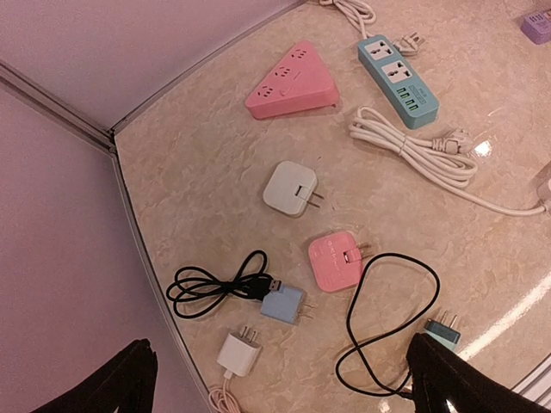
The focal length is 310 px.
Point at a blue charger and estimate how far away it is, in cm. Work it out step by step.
Pixel: (282, 304)
Edges: (265, 296), (300, 308)
Span in the image = √((300 − 265)² + (308 − 296)²) = 37 px
True span ≈ 4.3 cm
Depth = focal length × true span / span in the image = 310 × 4.3 / 37 = 36.0 cm
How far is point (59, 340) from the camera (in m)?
0.245
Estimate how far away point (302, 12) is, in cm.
49.9
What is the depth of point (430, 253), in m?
0.327
